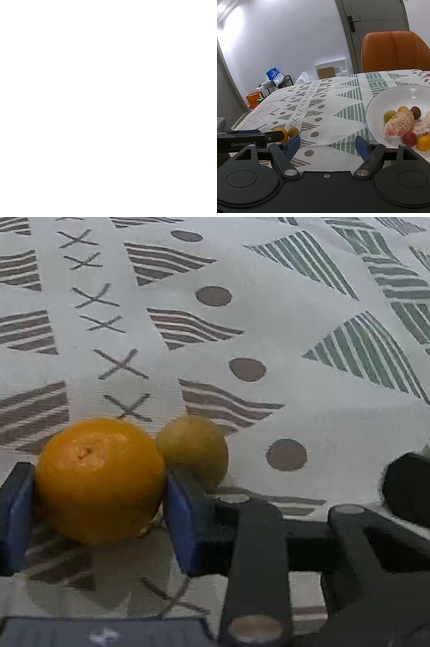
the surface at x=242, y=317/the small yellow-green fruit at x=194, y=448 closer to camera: small yellow-green fruit at x=194, y=448
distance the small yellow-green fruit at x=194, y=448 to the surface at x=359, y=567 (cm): 10
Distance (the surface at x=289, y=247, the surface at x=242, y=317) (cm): 10
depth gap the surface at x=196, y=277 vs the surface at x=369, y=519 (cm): 16
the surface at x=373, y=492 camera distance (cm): 22
